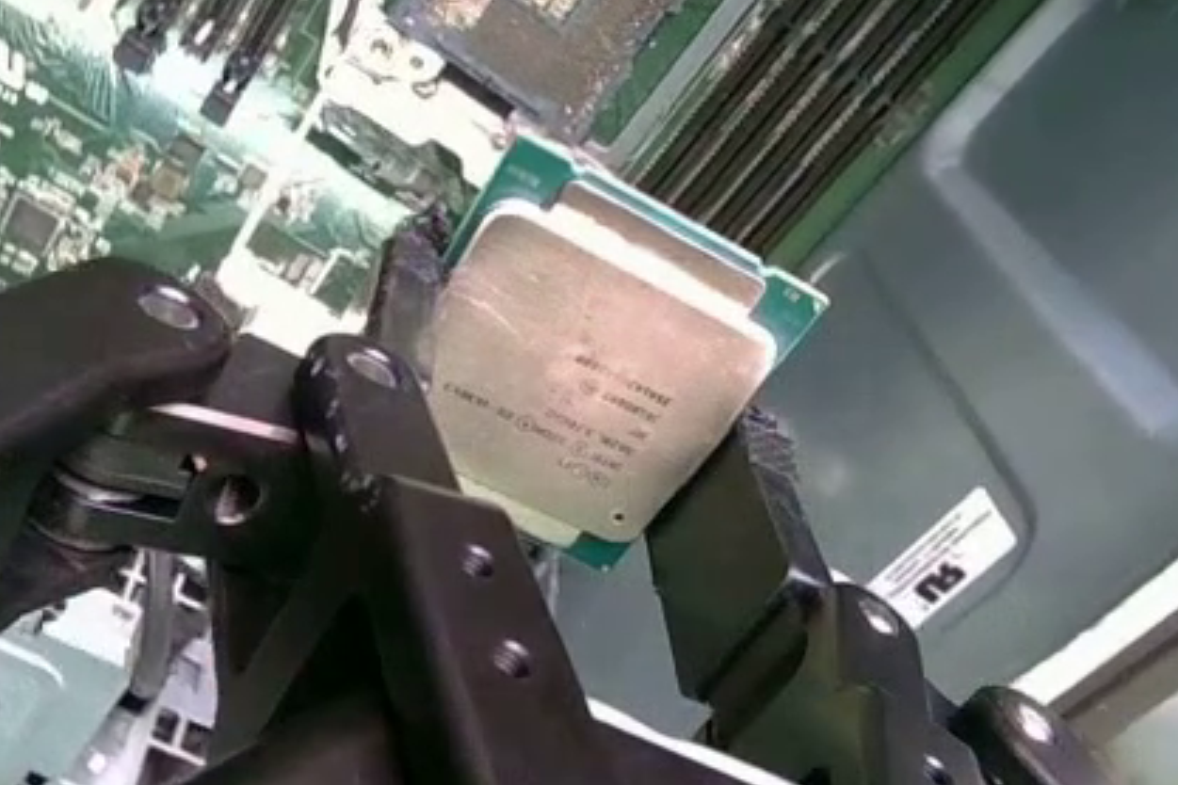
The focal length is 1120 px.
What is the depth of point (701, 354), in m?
0.14
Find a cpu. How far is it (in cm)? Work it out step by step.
Location: (614, 340)
Edge pixels: (445, 280), (722, 440)
Apparent size = sqrt((722 - 445)**2 + (440 - 280)**2) = 320 px
Physical size ~ 4.3 cm
Distance from the camera = focal length * physical size / apparent size = 1120 * 4.3 / 320 = 15.1 cm
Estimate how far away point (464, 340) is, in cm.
14.2
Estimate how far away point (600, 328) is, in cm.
14.1
